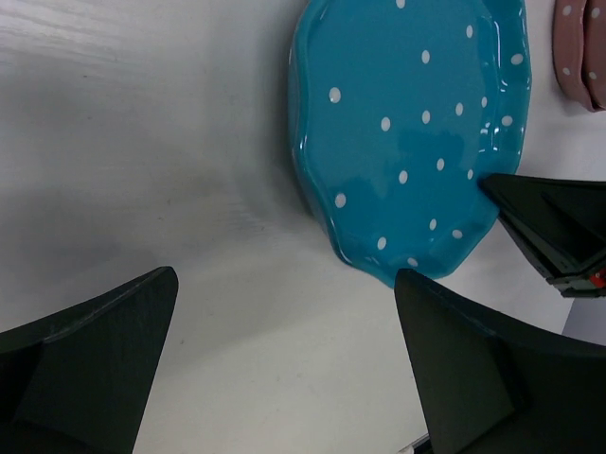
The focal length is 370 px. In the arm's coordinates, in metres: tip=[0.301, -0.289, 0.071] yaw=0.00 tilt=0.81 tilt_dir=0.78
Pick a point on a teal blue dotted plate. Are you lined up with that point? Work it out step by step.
Teal blue dotted plate: pixel (409, 90)
Spot straight below the gripper: (231, 240)
Offset right in the image: about 0.101 m
Offset up in the image: about 0.072 m
Image right, in the arm's axes = (cos(yaw), sin(yaw)) = (cos(0.00), sin(0.00)) = (1.000, 0.000)
Image up, in the arm's axes = (-sin(yaw), cos(yaw)) = (0.000, 1.000)
Move = offset right * image right + offset up * image up = 0.101 * (1.000, 0.000) + 0.072 * (0.000, 1.000) = (0.101, 0.072) m
New position = tip + move = (0.301, -0.289) + (0.101, 0.072) = (0.402, -0.217) m
Distance to move = sqrt(0.101^2 + 0.072^2) = 0.124 m
Lined up (within 0.02 m)? 0.124 >= 0.02, so no
